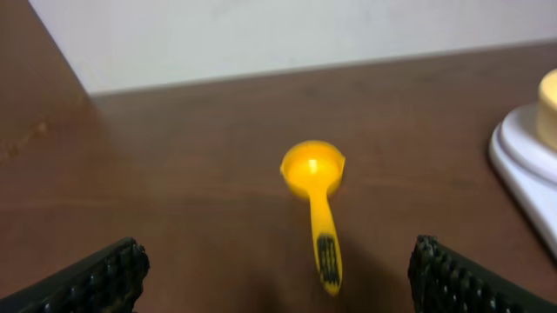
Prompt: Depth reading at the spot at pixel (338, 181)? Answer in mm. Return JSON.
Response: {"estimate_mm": 300}

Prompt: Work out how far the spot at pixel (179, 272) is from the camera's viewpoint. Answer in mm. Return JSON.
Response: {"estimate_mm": 253}

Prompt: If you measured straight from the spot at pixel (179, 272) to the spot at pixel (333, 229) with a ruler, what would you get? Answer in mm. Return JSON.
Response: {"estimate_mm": 144}

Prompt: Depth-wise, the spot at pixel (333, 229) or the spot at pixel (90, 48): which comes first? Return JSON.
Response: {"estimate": "spot at pixel (333, 229)"}

